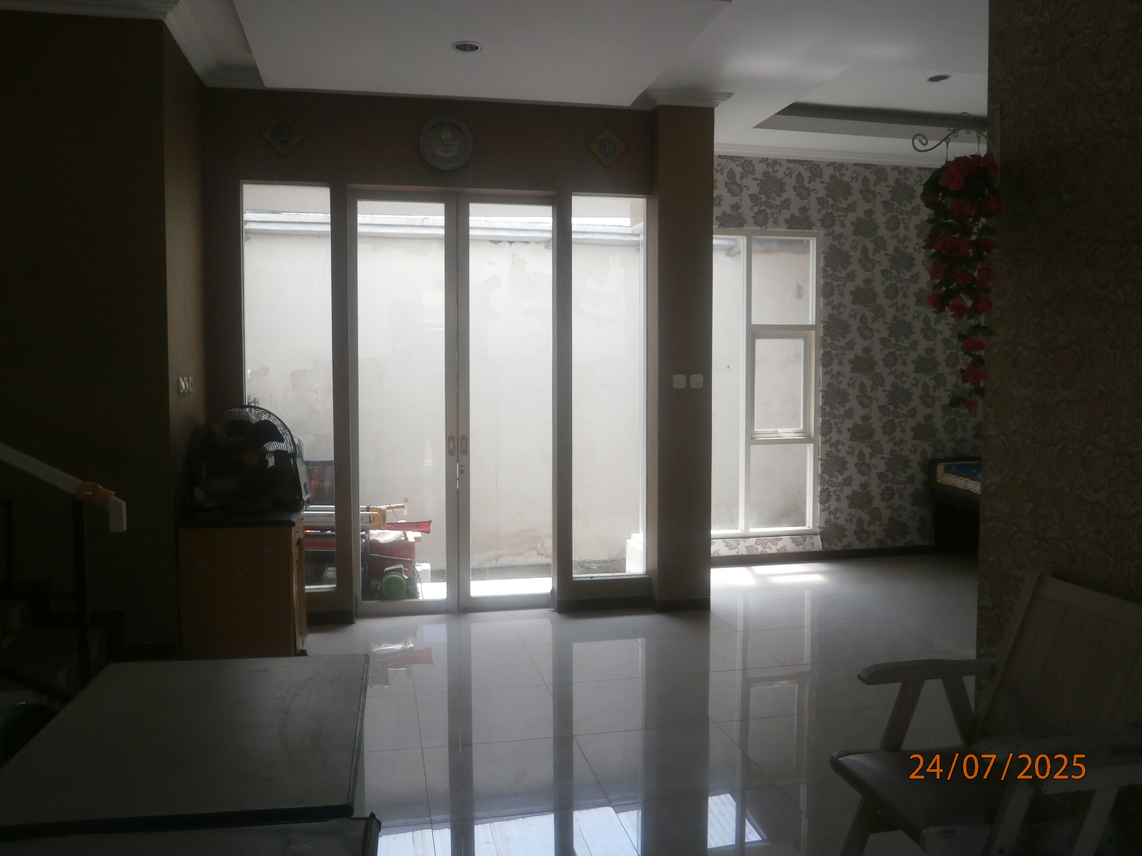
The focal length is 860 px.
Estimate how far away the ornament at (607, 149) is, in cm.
515.5
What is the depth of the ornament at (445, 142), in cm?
495.2
